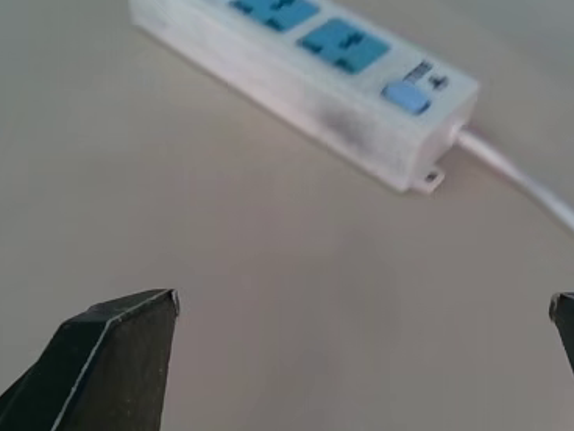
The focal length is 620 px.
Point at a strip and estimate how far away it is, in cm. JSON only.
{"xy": [298, 50], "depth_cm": 27.7}
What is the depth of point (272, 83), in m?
0.290
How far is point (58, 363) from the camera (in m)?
0.069
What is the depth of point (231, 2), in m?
0.291
